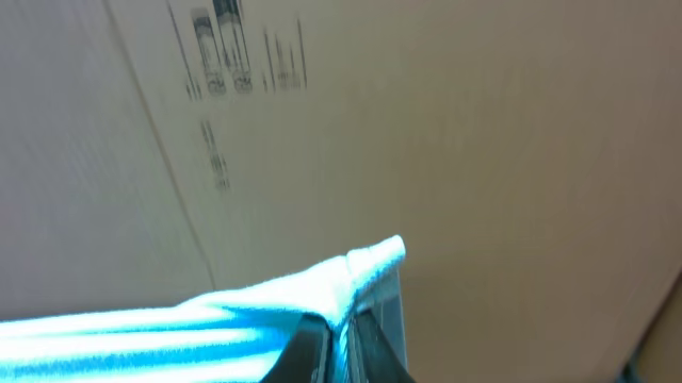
Query: If you stretched a string from the spot at x=132, y=200 straight to the spot at x=51, y=32, how long would it be? [inches]
Result: 6.5
Query: If you stretched a string from the spot at x=517, y=337 straight to the spot at x=166, y=298, how long would it be? [inches]
Result: 20.3
Query: If you stretched a string from the spot at x=352, y=189 straight to the spot at x=444, y=346, how long would it be? [inches]
Result: 12.7
Query: Please report the distance between the lens and the spot at x=517, y=337. [inches]
Result: 20.9
Query: Judge whether the spot at x=550, y=200 lies more than 8 in away from the camera. Return a boolean.
Result: true
Query: What's the distance to the spot at x=352, y=189 from the camera position? [inches]
Result: 14.9
Query: i need the depth for the spot at x=132, y=200
[inches]
Result: 14.4
